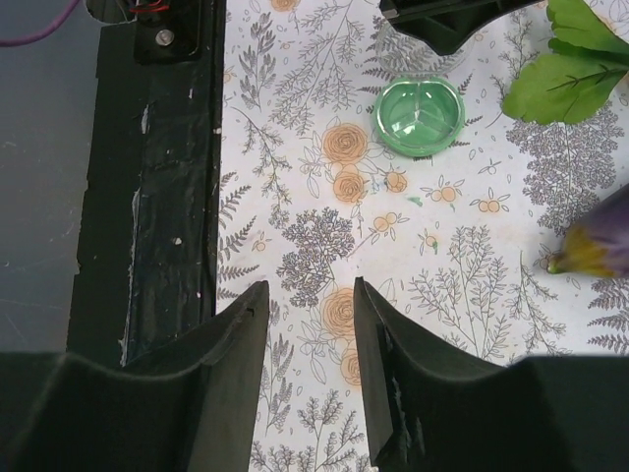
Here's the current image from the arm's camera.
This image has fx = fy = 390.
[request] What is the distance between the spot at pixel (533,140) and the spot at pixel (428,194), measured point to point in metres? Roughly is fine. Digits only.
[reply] 0.10
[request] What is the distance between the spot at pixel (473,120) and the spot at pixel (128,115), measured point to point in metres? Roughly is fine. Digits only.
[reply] 0.32
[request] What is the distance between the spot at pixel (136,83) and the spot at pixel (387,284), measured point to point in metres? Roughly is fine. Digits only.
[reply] 0.32
